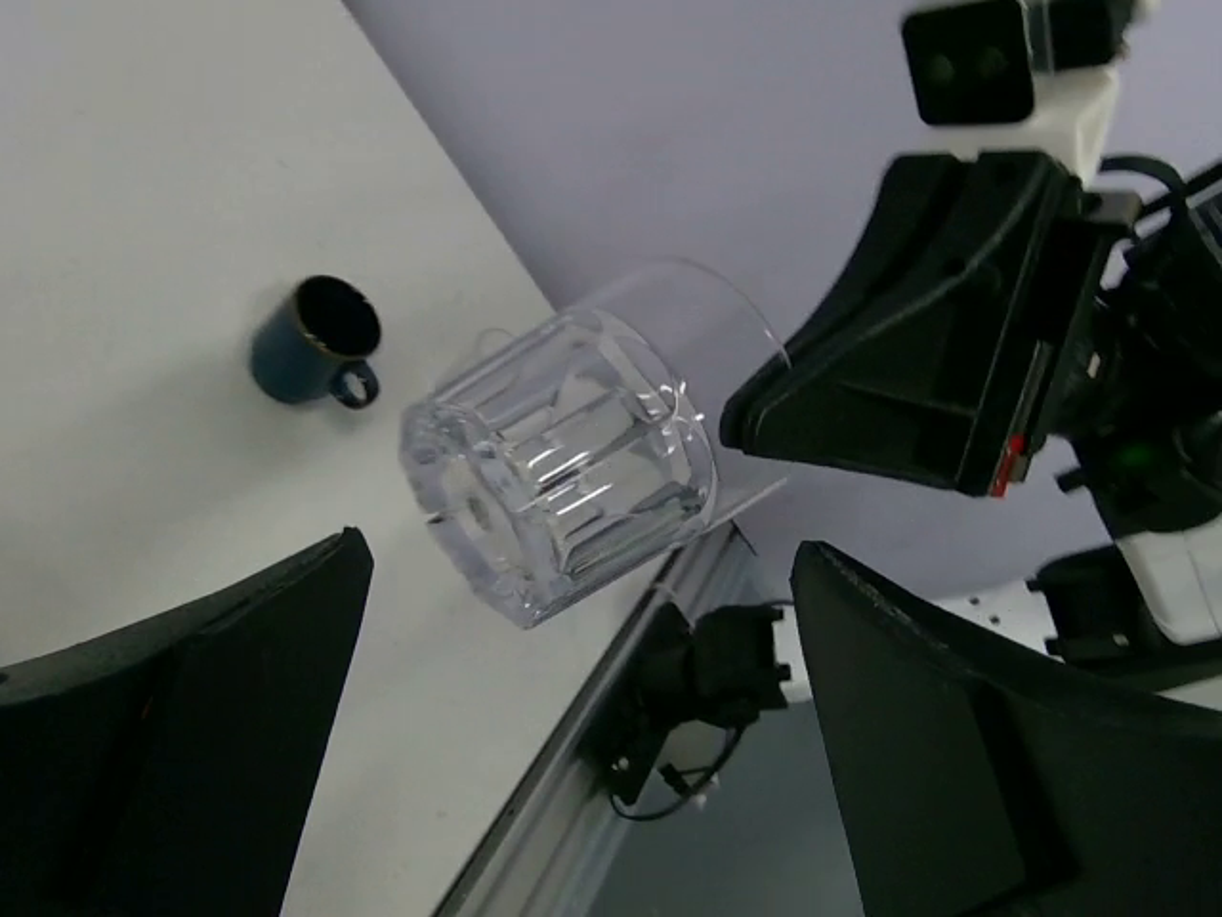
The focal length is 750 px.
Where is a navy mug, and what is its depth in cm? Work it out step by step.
Position in the image: (316, 342)
Edge pixels: (255, 339), (379, 343)
Span in the image = sqrt((379 - 255)^2 + (343 - 339)^2) = 124 px
True span: about 7.9 cm
Distance from the camera = focal length * true span / span in the image = 750 * 7.9 / 124 = 47.8 cm
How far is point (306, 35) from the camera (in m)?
0.687
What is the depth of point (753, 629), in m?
0.576
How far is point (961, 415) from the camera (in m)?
0.224
